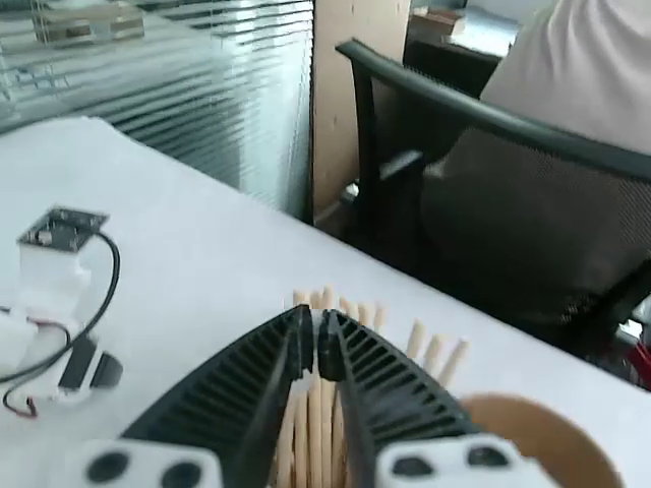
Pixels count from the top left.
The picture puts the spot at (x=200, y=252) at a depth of 19 inches.
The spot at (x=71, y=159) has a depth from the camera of 23 inches.
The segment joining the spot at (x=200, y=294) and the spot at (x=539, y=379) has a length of 13 inches.
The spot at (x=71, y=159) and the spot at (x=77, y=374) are 15 inches apart.
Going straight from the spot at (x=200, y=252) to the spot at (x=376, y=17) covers 35 inches.
